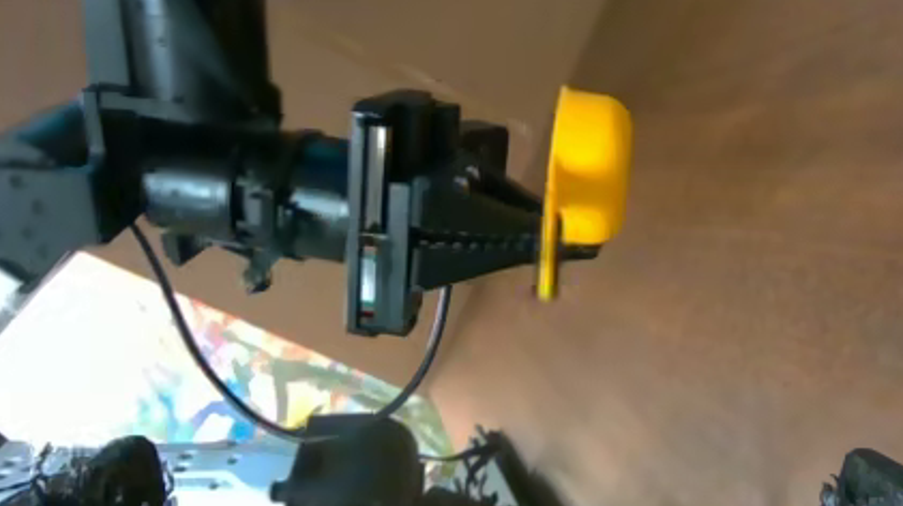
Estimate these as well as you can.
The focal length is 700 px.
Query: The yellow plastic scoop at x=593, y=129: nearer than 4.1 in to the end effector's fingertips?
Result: no
